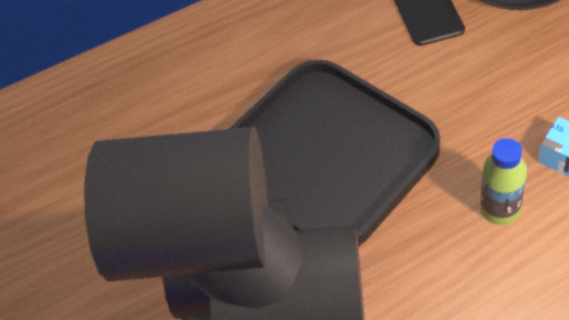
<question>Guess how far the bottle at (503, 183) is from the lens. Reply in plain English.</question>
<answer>It's roughly 951 millimeters from the lens.</answer>
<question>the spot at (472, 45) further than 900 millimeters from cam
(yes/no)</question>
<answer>Yes.</answer>
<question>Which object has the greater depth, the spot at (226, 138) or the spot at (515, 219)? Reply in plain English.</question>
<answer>The spot at (515, 219) lies farther out.</answer>
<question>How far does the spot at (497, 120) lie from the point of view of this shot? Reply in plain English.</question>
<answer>I'd estimate 1094 millimeters.</answer>
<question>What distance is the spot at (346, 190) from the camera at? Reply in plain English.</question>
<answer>1062 millimeters.</answer>
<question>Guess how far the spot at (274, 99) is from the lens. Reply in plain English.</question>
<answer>1145 millimeters.</answer>
